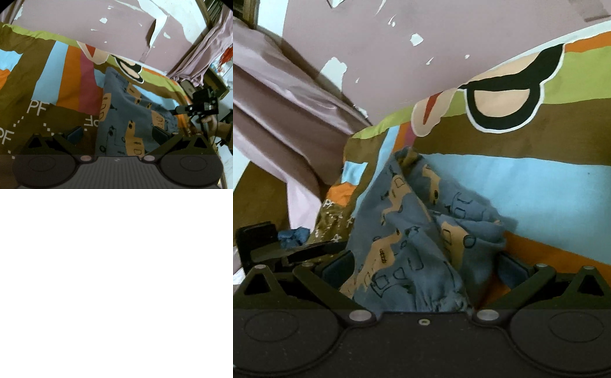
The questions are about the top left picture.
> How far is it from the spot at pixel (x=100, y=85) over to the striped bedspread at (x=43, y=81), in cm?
about 12cm
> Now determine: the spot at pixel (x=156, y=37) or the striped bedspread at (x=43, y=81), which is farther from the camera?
the spot at pixel (x=156, y=37)
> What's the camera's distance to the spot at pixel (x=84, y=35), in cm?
about 34cm
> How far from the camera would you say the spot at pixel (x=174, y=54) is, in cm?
about 59cm
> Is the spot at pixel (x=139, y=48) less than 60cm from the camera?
yep
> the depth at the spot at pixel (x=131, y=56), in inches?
about 20in
